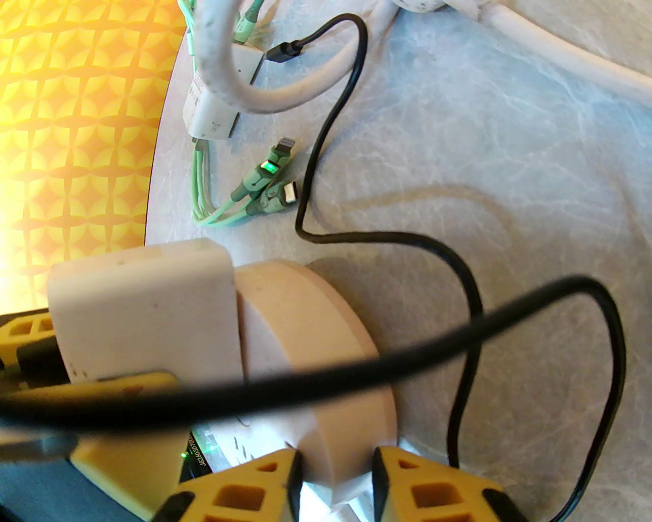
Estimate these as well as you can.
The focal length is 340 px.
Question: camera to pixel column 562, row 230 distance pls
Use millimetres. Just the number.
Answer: 60

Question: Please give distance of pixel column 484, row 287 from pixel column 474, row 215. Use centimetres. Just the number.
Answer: 1.8

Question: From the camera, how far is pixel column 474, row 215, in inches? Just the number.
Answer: 3.1

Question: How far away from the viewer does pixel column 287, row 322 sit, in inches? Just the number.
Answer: 3.4

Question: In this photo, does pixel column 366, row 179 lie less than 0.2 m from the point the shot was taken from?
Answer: Yes

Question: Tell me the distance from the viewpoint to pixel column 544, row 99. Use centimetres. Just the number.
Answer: 5.8

